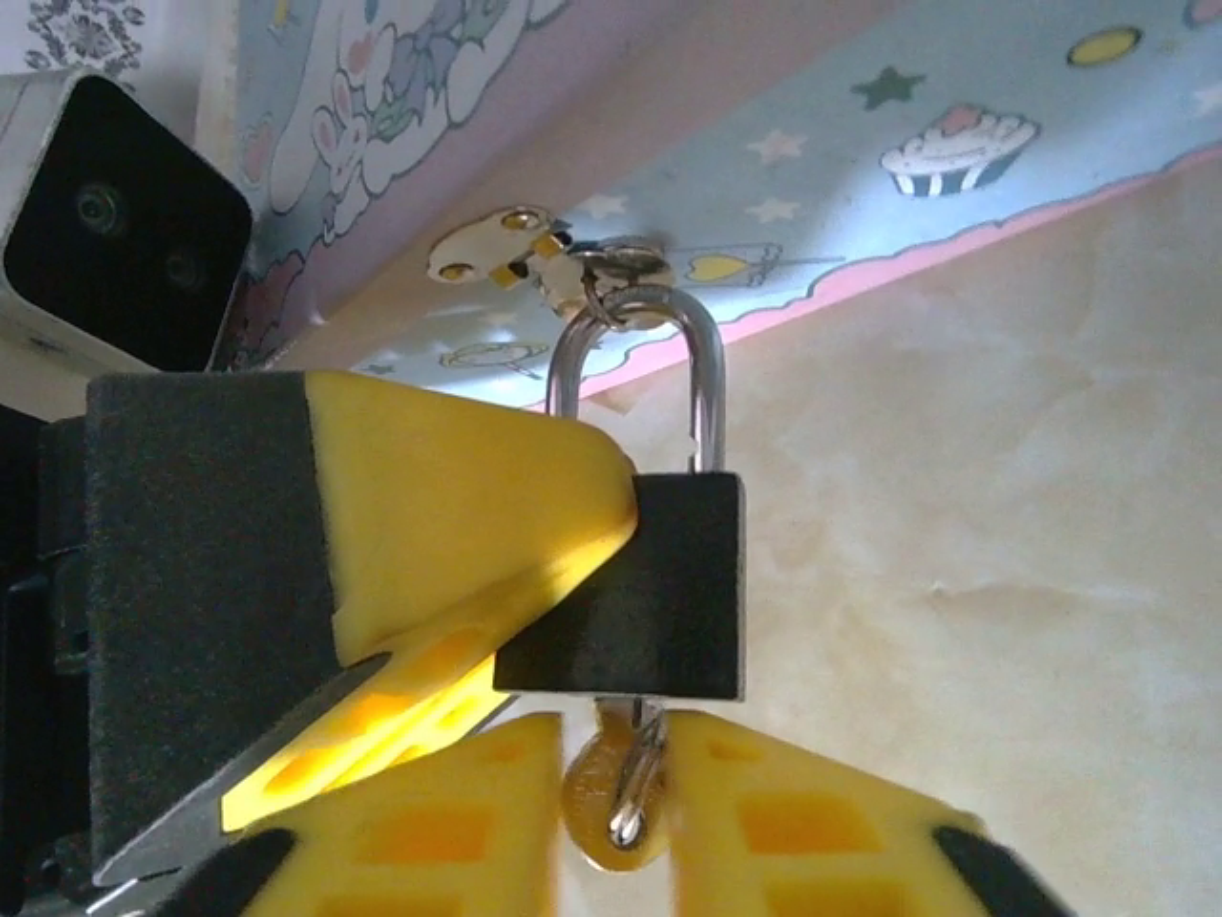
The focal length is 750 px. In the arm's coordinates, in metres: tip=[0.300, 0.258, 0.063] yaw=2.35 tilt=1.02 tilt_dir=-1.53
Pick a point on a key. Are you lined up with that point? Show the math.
Key: at (615, 812)
Going straight down, the gripper lands at: (616, 750)
Gap right in the picture ≈ 0.001 m
Gap up in the picture ≈ -0.008 m
Picture right, in the arm's axes = (cos(yaw), sin(yaw)) = (cos(2.35), sin(2.35)) = (-0.703, 0.711)
Picture up, in the arm's axes = (-sin(yaw), cos(yaw)) = (-0.711, -0.703)
Move = gap right × picture right + gap up × picture up = 0.001 × (-0.703, 0.711) + (-0.008) × (-0.711, -0.703) = (0.005, 0.006) m
Goal = tip + move = (0.300, 0.258) + (0.005, 0.006) = (0.305, 0.264) m
Length of the move = √(0.005² + 0.006²) = 0.008 m
Lined up (within 0.02 m)? 0.008 < 0.02, so yes
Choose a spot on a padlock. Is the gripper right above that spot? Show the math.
Padlock: at (659, 583)
Going straight down, the gripper lands at: (616, 750)
Gap right in the picture ≈ 0.008 m
Gap up in the picture ≈ 0.021 m
Picture right, in the arm's axes = (cos(yaw), sin(yaw)) = (cos(2.35), sin(2.35)) = (-0.703, 0.711)
Picture up, in the arm's axes = (-sin(yaw), cos(yaw)) = (-0.711, -0.703)
Move = gap right × picture right + gap up × picture up = 0.008 × (-0.703, 0.711) + 0.021 × (-0.711, -0.703) = (-0.021, -0.009) m
Goal = tip + move = (0.300, 0.258) + (-0.021, -0.009) = (0.279, 0.249) m
Length of the move = √((-0.021)² + (-0.009)²) = 0.023 m
Lined up (within 0.02 m)? 0.023 ≥ 0.02, so no
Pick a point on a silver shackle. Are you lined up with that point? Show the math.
Silver shackle: at (703, 383)
Going straight down, the gripper lands at: (616, 750)
Gap right in the picture ≈ 0.005 m
Gap up in the picture ≈ 0.047 m
Picture right, in the arm's axes = (cos(yaw), sin(yaw)) = (cos(2.35), sin(2.35)) = (-0.703, 0.711)
Picture up, in the arm's axes = (-sin(yaw), cos(yaw)) = (-0.711, -0.703)
Move = gap right × picture right + gap up × picture up = 0.005 × (-0.703, 0.711) + 0.047 × (-0.711, -0.703) = (-0.037, -0.029) m
Goal = tip + move = (0.300, 0.258) + (-0.037, -0.029) = (0.263, 0.229) m
Length of the move = √((-0.037)² + (-0.029)²) = 0.047 m
Lined up (within 0.02 m)? 0.047 ≥ 0.02, so no
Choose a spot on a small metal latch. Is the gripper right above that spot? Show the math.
Small metal latch: at (608, 268)
Going straight down, the gripper lands at: (616, 750)
Gap right in the picture ≈ -0.007 m
Gap up in the picture ≈ 0.066 m
Picture right, in the arm's axes = (cos(yaw), sin(yaw)) = (cos(2.35), sin(2.35)) = (-0.703, 0.711)
Picture up, in the arm's axes = (-sin(yaw), cos(yaw)) = (-0.711, -0.703)
Move = gap right × picture right + gap up × picture up = -0.007 × (-0.703, 0.711) + 0.066 × (-0.711, -0.703) = (-0.042, -0.051) m
Goal = tip + move = (0.300, 0.258) + (-0.042, -0.051) = (0.258, 0.207) m
Length of the move = √((-0.042)² + (-0.051)²) = 0.066 m
Lined up (within 0.02 m)? 0.066 ≥ 0.02, so no
